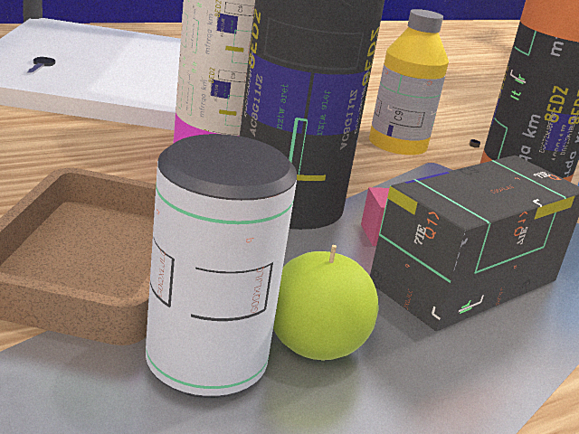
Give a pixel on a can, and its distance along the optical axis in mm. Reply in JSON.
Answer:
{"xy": [216, 261], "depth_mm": 348}

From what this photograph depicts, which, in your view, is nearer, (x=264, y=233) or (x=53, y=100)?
(x=264, y=233)

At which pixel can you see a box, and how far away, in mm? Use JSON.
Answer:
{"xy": [473, 238], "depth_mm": 446}

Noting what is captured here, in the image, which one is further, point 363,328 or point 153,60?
point 153,60

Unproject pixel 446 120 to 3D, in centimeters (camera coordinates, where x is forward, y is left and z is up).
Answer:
(82.4, -17.0, 10.4)

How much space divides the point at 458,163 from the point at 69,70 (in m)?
0.387

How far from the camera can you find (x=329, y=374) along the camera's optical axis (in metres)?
0.421

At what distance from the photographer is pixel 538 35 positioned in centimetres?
57.1

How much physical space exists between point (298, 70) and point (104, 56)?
363mm

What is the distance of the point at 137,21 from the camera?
10.153 ft

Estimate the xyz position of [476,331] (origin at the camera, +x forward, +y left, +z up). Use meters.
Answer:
(0.478, -0.117, -0.072)

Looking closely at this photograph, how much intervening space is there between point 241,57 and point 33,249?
207 mm

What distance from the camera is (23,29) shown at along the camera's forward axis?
2.765 ft

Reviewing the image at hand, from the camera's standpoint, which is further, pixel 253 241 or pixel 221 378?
pixel 221 378

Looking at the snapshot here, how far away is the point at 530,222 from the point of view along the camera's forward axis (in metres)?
0.482

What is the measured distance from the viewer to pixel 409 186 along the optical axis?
0.478 m

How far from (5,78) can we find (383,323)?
1.446ft

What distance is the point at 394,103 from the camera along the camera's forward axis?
702 millimetres

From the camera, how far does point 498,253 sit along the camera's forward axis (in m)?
0.474
